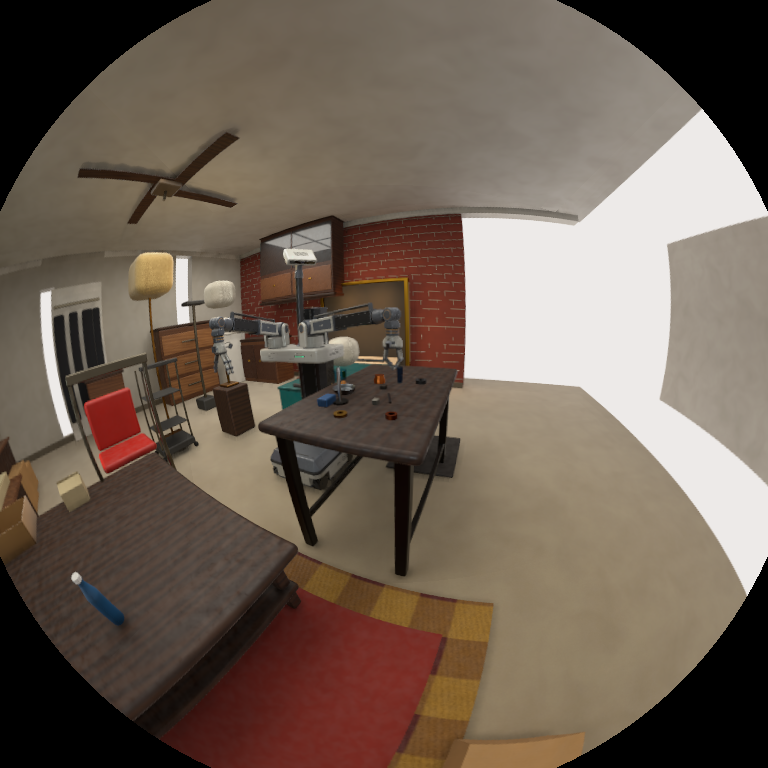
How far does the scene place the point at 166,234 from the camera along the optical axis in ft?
8.285

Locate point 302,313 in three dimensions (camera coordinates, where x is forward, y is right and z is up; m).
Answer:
(1.677, -0.574, 0.496)

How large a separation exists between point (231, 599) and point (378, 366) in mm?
1740

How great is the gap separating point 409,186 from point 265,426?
3306 mm

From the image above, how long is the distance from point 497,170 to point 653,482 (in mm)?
3519

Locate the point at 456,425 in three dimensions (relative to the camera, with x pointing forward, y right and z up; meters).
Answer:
(2.707, 0.803, -0.460)

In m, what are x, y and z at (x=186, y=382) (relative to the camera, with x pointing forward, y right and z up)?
(3.646, -3.596, 0.027)

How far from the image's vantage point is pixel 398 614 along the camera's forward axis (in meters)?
0.783

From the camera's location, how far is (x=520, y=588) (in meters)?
0.825

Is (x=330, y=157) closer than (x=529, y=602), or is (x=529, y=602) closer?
(x=529, y=602)

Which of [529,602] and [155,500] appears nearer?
[529,602]

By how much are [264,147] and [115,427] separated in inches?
106.12

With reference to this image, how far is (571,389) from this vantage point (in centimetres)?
370.7

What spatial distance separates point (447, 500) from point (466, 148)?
3131mm

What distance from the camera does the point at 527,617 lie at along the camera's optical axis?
25.85 inches

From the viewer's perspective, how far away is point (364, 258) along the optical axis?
13.082 ft

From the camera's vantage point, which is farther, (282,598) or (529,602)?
(529,602)

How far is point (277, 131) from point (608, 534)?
3.882 meters

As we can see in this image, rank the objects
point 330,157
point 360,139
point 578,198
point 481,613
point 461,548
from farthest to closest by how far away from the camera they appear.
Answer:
point 578,198 → point 330,157 → point 360,139 → point 461,548 → point 481,613

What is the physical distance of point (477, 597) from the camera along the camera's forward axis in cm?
83.6

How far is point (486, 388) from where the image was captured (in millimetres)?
3968

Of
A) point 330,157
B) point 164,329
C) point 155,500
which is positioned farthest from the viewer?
point 164,329

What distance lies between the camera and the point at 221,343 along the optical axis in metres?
1.068
